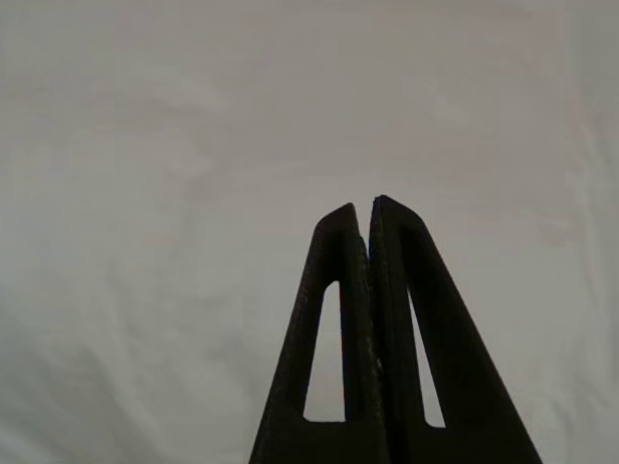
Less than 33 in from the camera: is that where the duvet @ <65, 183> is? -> Yes.
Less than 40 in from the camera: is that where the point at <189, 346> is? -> Yes.
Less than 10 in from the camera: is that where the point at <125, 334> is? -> No.
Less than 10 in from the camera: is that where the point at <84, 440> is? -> No.
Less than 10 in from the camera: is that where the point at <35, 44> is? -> No.
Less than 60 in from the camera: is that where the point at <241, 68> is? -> Yes.
